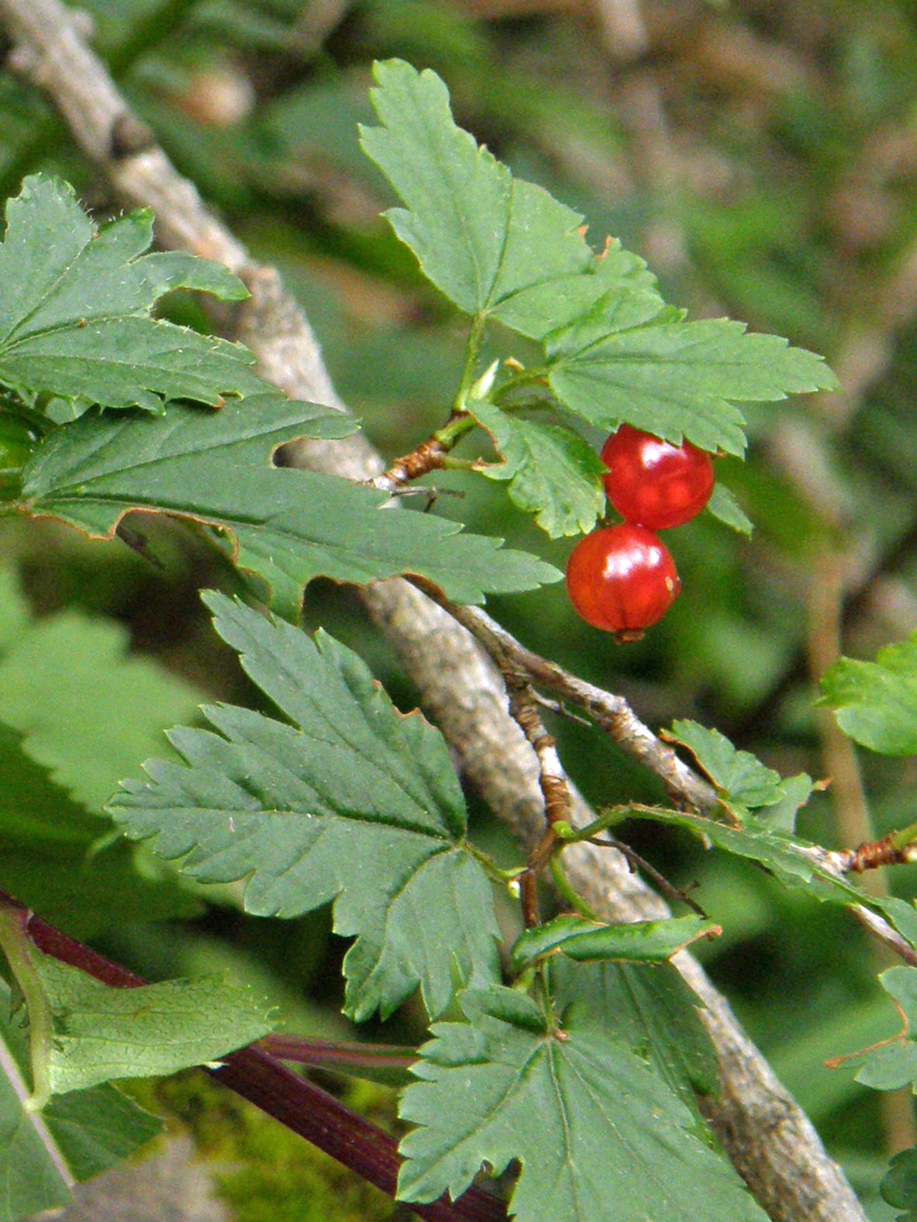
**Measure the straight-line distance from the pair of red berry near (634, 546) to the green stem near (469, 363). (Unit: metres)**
0.019m

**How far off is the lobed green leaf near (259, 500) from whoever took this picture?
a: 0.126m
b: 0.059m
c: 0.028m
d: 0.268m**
a

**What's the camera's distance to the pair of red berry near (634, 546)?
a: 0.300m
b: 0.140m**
b

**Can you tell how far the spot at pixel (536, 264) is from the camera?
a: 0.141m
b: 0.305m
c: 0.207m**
a

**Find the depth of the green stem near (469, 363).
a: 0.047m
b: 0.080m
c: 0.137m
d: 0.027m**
c

